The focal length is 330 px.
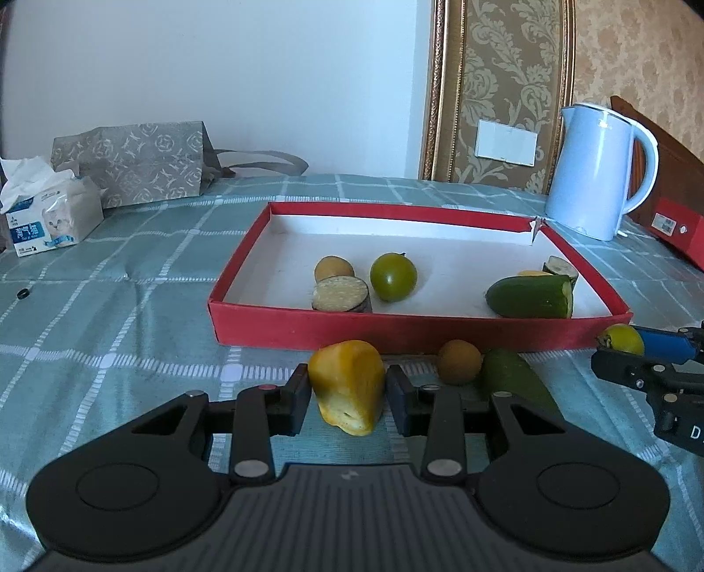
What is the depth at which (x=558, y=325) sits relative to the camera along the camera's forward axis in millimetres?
188

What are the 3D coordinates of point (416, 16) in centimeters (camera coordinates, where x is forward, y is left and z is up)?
(55.9, -15.9, 65.0)

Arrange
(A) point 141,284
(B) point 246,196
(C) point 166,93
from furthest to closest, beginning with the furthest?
1. (C) point 166,93
2. (B) point 246,196
3. (A) point 141,284

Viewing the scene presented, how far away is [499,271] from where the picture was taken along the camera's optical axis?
0.302m

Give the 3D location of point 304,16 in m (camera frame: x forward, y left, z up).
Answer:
(0.542, 0.101, 0.624)

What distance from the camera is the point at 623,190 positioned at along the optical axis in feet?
1.368

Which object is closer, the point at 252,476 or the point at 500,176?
the point at 252,476

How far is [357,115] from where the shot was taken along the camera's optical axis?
689mm

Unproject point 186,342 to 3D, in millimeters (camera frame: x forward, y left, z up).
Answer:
(199, 109, -33)

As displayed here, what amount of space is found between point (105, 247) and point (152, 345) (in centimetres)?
22.1

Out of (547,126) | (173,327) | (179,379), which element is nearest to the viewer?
(179,379)

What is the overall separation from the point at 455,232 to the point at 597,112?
384mm

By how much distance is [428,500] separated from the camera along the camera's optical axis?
51 mm

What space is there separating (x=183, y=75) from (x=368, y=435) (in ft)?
2.680

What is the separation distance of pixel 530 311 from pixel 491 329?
46 millimetres

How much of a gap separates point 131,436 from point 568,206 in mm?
628

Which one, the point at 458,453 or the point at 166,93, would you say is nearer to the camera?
the point at 458,453

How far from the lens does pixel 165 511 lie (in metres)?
0.043

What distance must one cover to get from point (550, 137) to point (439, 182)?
38.1cm

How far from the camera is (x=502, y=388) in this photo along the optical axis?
15.1 centimetres

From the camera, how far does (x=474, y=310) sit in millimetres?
246

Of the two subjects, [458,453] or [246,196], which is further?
[246,196]

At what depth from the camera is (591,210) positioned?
443 millimetres
